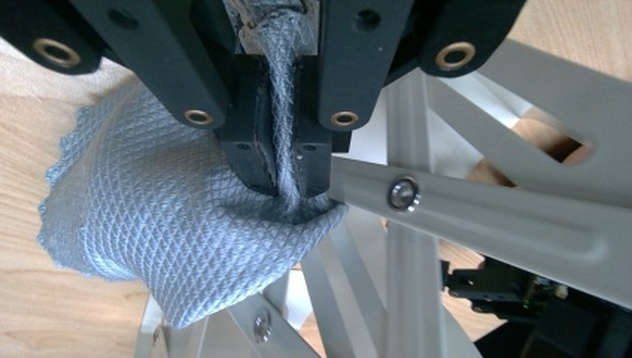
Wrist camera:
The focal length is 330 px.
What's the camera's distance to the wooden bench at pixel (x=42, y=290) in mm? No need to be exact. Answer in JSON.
{"value_mm": 197}
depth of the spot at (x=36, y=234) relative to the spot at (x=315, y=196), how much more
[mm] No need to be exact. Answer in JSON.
{"value_mm": 69}
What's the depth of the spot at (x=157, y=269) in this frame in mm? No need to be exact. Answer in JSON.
{"value_mm": 98}
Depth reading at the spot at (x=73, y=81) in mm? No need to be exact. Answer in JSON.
{"value_mm": 132}
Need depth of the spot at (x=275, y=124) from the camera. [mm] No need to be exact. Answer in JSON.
{"value_mm": 87}
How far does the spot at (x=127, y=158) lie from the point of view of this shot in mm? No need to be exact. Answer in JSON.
{"value_mm": 106}
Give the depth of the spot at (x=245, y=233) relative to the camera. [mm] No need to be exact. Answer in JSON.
{"value_mm": 92}
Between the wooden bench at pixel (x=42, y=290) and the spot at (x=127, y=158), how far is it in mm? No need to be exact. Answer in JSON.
{"value_mm": 158}
